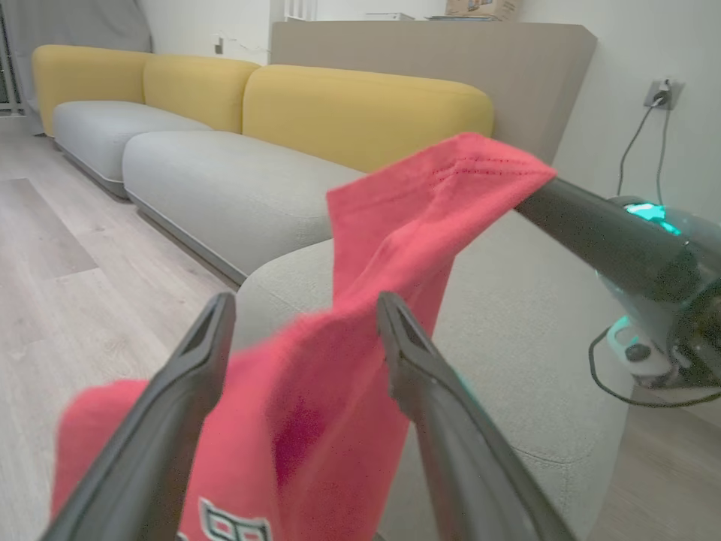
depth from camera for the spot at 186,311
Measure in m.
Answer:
1.01 meters.
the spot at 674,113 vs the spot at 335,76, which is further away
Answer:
The spot at 335,76.
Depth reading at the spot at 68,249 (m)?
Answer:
1.19 meters.
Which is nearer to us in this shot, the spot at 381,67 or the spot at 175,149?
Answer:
The spot at 175,149.
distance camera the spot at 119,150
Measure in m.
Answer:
1.51 meters.
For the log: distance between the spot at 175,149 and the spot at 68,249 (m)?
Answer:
0.52 meters.
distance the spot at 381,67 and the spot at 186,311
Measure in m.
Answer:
1.30 meters.
